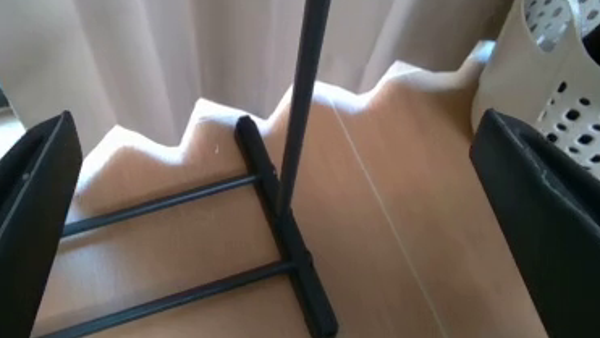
For this image, is the camera closer to point 579,97 or not, when compared with point 193,193? Answer in JSON.
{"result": true}
I want the depth gap: how far behind point 254,335 is point 343,50 in meters? Answer in JSON.
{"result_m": 0.133}
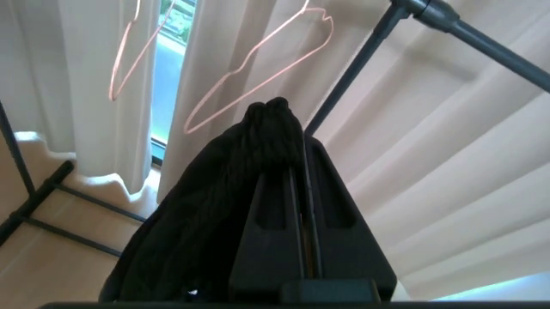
For this image, is the camera closer to point 474,239 or not, when compared with point 241,51? Answer in JSON.
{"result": false}
I want the depth gap: how far behind point 503,99 is point 115,238 in meters? Answer in JSON.
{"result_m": 0.537}
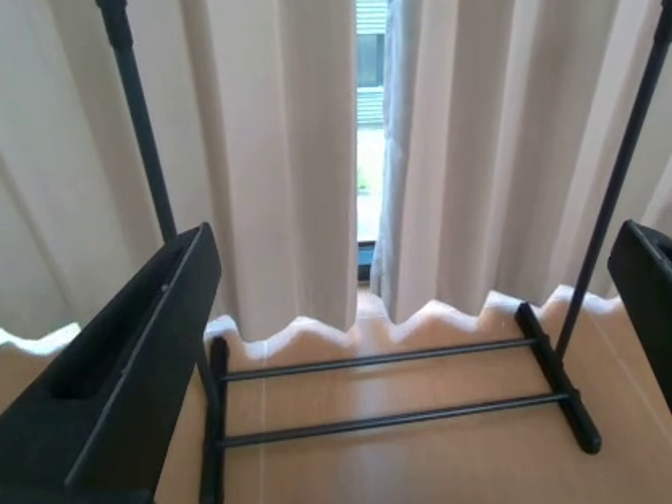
For this image, is the camera closer to point 280,365 or not, when compared with point 548,480? Answer in JSON.
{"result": false}
I want the depth gap: how far behind point 525,50 is point 330,436 in meters? Answer in JSON.
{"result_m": 0.141}
